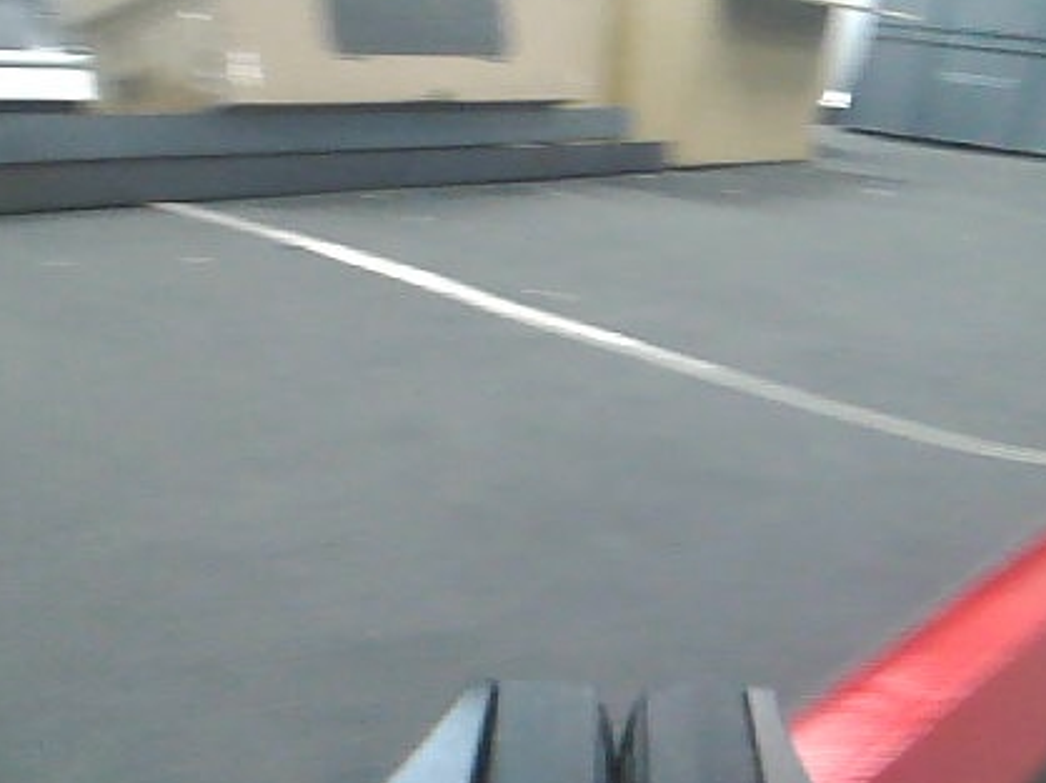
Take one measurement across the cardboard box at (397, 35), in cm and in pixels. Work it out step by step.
Physical size ≈ 59.2 cm
Edge pixels: (81, 35), (596, 35)
Apparent size = 596 - 81 = 515 px
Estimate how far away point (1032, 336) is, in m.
0.925
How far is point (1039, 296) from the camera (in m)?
1.069
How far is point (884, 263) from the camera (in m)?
1.154
